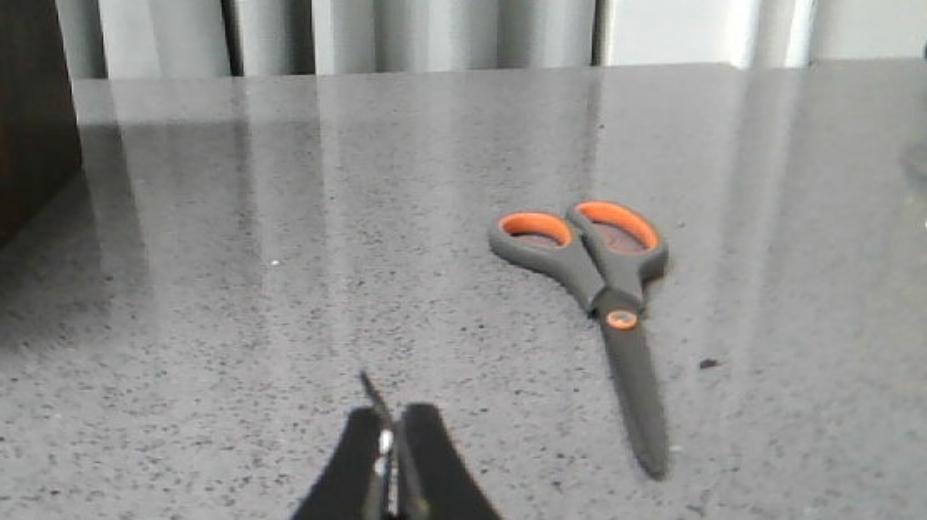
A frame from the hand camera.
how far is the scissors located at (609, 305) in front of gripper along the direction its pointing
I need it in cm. 18.8 cm
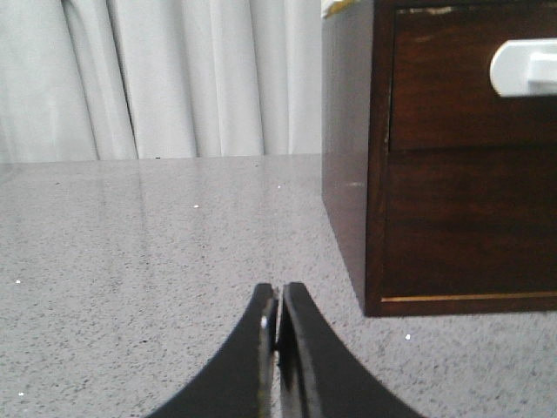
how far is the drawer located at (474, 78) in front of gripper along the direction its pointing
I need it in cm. 16.1 cm
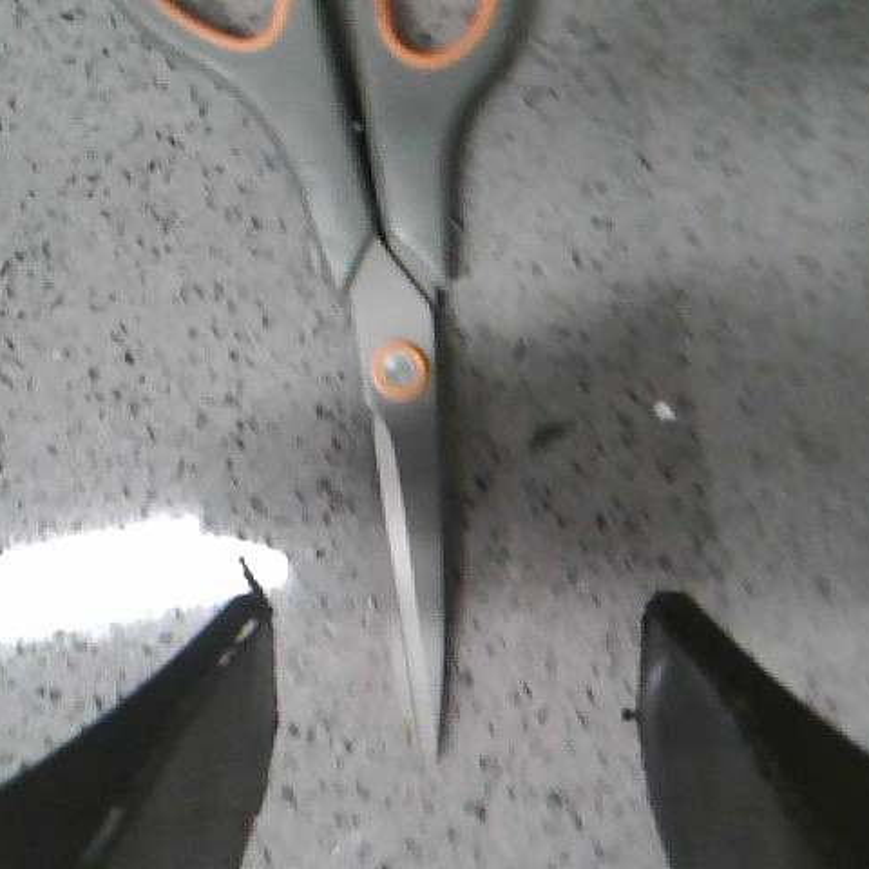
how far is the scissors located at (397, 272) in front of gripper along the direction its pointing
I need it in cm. 6.7 cm
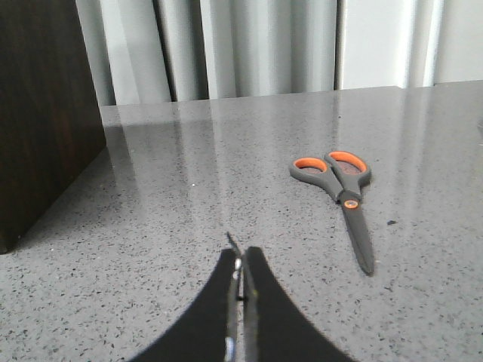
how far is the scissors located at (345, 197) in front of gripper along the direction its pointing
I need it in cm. 18.8 cm
